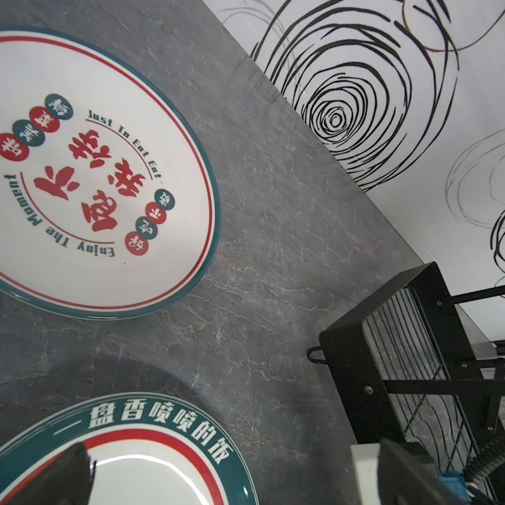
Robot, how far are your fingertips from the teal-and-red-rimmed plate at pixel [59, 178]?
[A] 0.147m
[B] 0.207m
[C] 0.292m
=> B
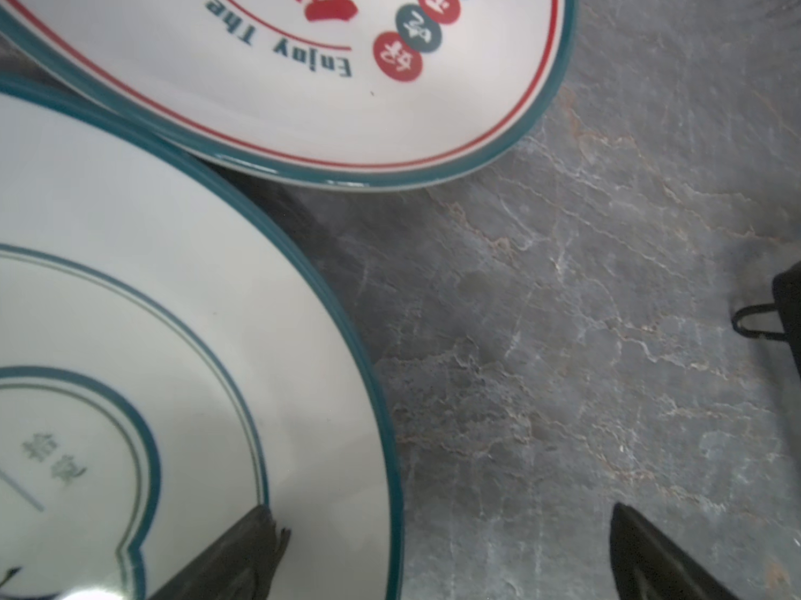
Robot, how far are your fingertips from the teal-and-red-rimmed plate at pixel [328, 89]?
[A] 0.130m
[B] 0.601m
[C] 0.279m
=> A
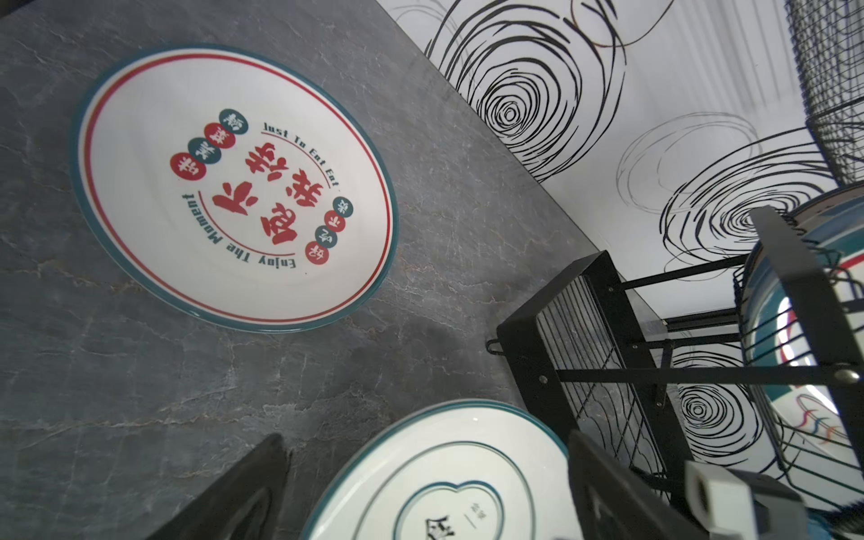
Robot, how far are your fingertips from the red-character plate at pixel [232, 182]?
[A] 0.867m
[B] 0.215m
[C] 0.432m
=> B
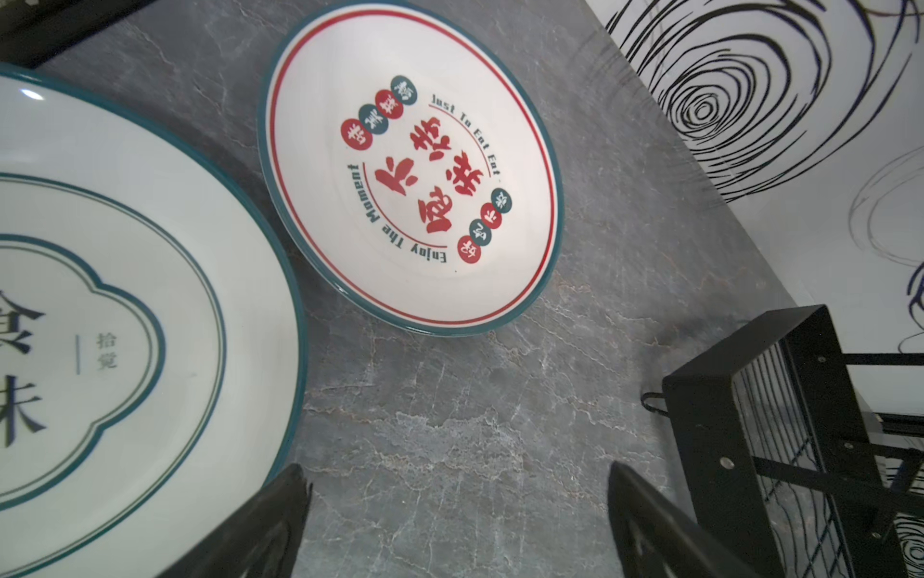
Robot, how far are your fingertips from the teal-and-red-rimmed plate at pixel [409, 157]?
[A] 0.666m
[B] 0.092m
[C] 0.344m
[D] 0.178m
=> D
